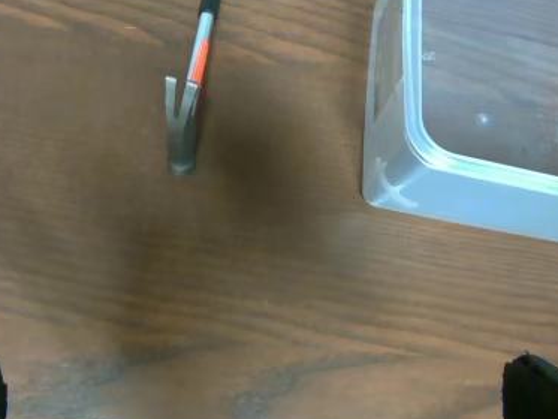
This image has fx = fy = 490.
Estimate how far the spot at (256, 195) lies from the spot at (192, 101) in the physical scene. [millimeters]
72 mm
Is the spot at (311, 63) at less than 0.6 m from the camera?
Yes
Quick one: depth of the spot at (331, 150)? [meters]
0.312 m
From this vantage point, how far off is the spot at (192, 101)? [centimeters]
24.7 cm
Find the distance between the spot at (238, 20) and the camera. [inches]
13.0 in
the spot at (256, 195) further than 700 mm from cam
No
